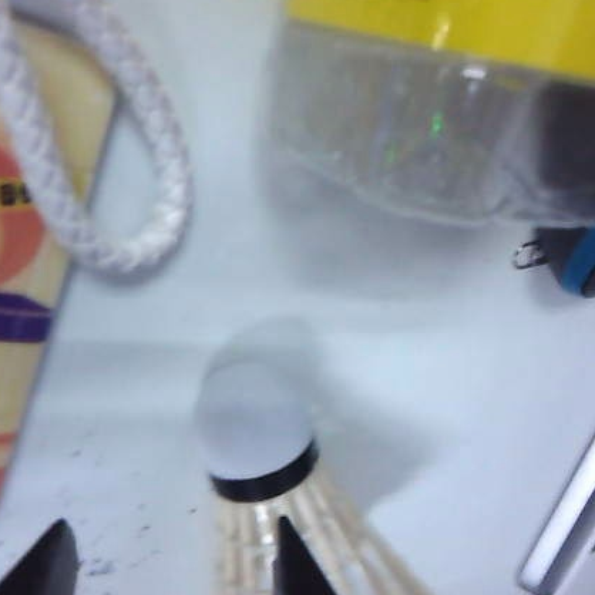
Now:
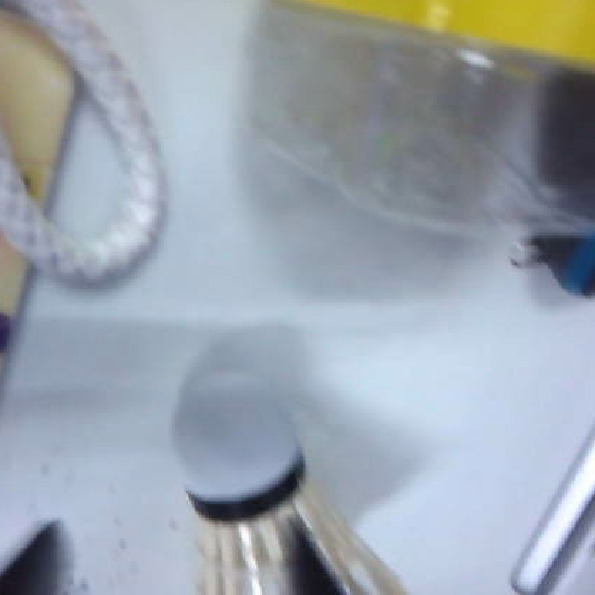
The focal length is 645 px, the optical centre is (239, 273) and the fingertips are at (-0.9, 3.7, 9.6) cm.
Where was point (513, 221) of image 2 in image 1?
[510, 218]
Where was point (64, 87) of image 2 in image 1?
[107, 101]
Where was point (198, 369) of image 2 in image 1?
[220, 359]
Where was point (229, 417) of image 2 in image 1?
[248, 406]
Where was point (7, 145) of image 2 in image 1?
[60, 152]
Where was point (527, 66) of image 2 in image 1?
[522, 79]
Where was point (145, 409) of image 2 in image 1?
[170, 396]
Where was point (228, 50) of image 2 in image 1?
[252, 63]
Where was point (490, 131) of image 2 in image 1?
[490, 138]
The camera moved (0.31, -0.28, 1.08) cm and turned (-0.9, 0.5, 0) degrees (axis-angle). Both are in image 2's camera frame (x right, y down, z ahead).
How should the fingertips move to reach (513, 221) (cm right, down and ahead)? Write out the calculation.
Same point in image 1: (510, 218)
Lens distortion: small
Corrected for the turn = (510, 218) rotated by (0.9, -0.5, 0) degrees = (504, 208)
Shift in y = 208 − 221 = -13 px
Pixels from centre = 208 − 273 = -65 px
Depth = (focal length × move down − pixels from centre × move ahead) ÷ shift = (645 × (-0.28) − (-65) × 1.08) ÷ (-13) = (-180.6 − (-70.2)) ÷ (-13) = -110.4 ÷ (-13) = 8.5 cm
Right of the camera = (x − centre x) × depth ÷ focal length = (513 − 239) × 8.5 ÷ 645 = 3.6 cm
Down from the camera = (y − centre y) × depth ÷ focal length = (221 − 273) × 8.5 ÷ 645 = -0.7 cm
Offset = (right, down, depth) − fingertips = (3.6, -0.7, 8.5) − (-0.9, 3.7, 9.6) = (4.5, -4.4, -1.1) cm
Is that point where the fingertips would close? no
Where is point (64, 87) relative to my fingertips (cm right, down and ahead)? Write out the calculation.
Same point in image 1: (107, 101)
Lens distortion: small
Corrected for the turn = (107, 101) rotated by (0.9, -0.5, 0) degrees = (101, 90)
Shift in x = 101 − 64 = 37 px
Pixels from centre = 101 − 239 = -138 px
Depth = (focal length × move right − pixels from centre × move ahead) ÷ shift = (645 × 0.31 − (-138) × 1.08) ÷ 37 = (199.95 − (-149.04)) ÷ 37 = 348.99 ÷ 37 = 9.4 cm
Right of the camera = (x − centre x) × depth ÷ focal length = (64 − 239) × 9.4 ÷ 645 = -2.6 cm
Down from the camera = (y − centre y) × depth ÷ focal length = (87 − 273) × 9.4 ÷ 645 = -2.7 cm
Offset = (right, down, depth) − fingertips = (-2.6, -2.7, 9.4) − (-0.9, 3.7, 9.6) = (-1.7, -6.4, -0.2) cm
Is that point where the fingertips would close? no
